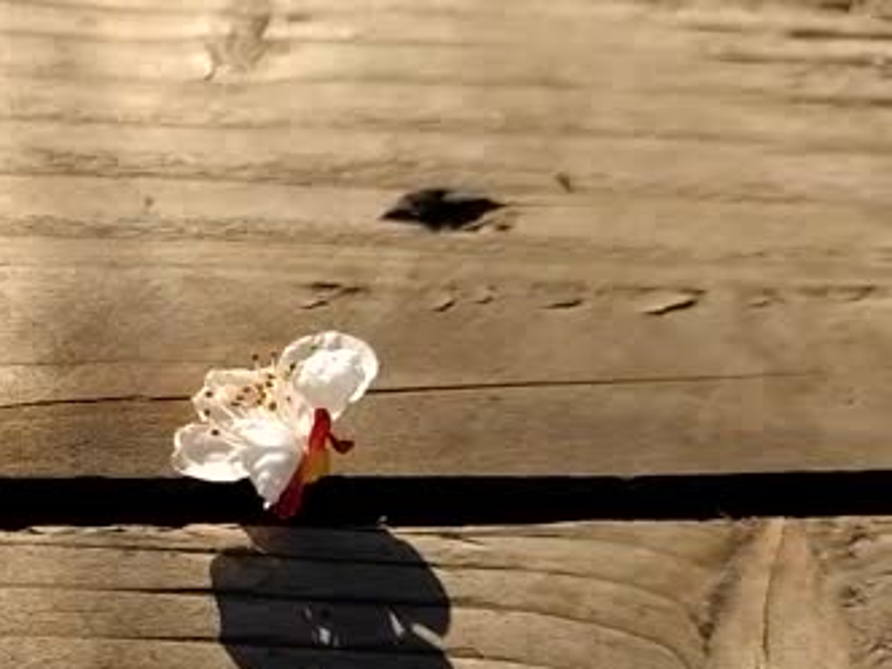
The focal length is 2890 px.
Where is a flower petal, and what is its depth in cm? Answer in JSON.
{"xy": [329, 369], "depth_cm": 33.3}
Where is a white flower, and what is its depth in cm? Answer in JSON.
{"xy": [278, 417], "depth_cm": 32.7}
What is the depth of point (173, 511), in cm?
33.2
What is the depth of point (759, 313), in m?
0.352
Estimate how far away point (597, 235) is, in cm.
35.5
